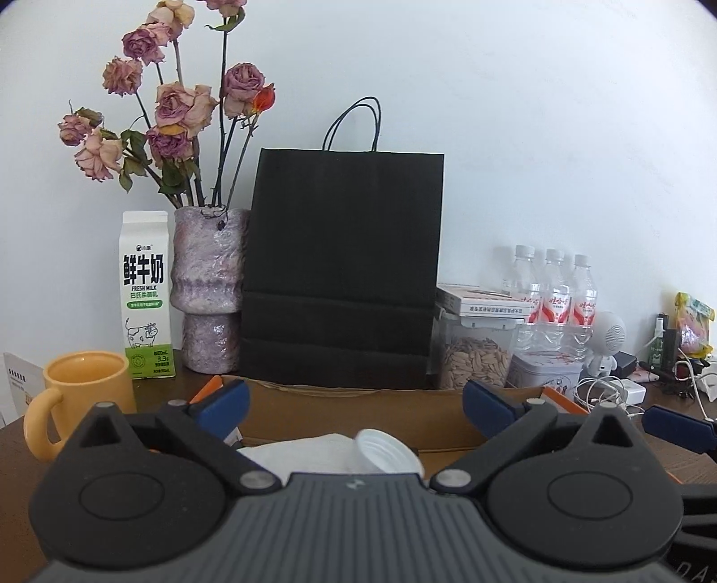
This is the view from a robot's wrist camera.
Where along the depth axis is the spot at (x=183, y=198), counting from the camera?
462 mm.
Say the depth of the spot at (x=326, y=263).
427 mm.
Looking at this photo, what's the depth of the spot at (x=430, y=224)?
407 mm.
Checking: how far is the spot at (x=252, y=449) from my camera right now?
165 mm.
What's the range from the camera to the spot at (x=628, y=376)?
482 mm.
Give me the depth of the spot at (x=161, y=206).
527 mm.
From where this photo was taken, how far away is the spot at (x=597, y=306)?
527 mm.
Length of the straight line joining the spot at (x=252, y=449) and the spot at (x=326, y=263)?
292 mm.
